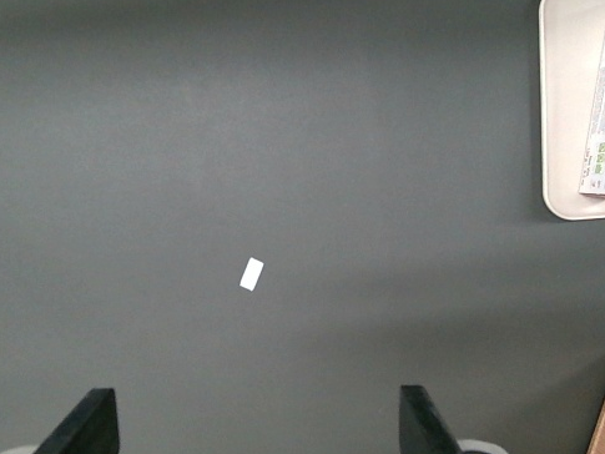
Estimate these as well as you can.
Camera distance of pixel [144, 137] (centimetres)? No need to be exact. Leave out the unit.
56
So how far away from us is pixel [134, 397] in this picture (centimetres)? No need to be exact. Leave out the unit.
60
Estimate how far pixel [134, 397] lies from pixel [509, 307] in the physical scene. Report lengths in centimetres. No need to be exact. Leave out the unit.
47
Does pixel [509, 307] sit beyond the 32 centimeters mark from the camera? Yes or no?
yes
